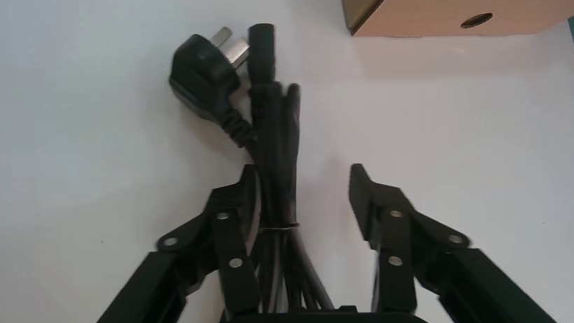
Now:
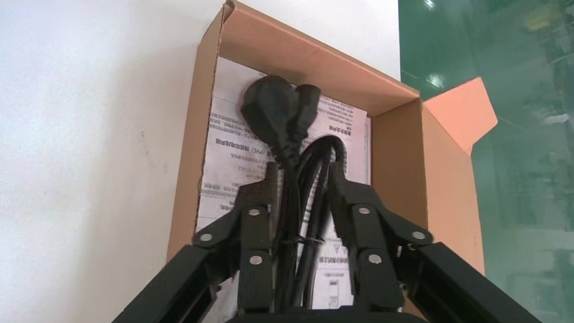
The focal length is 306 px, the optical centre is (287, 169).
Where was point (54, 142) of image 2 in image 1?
out of view
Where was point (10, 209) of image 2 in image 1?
out of view
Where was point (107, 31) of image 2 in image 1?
out of view
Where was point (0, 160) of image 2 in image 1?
out of view
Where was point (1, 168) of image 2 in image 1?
out of view
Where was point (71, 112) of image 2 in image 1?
out of view
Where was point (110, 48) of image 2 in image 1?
out of view
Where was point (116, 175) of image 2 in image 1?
out of view
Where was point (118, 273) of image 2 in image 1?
out of view
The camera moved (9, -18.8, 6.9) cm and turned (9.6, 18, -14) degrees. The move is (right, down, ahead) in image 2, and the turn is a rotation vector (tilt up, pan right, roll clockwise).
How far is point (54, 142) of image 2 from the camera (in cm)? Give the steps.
In image 1: out of view, so can't triangulate
Depth by eye ≈ 16.4 cm
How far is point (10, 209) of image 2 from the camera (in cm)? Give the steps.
In image 1: out of view, so can't triangulate
Depth by eye ≈ 15.0 cm
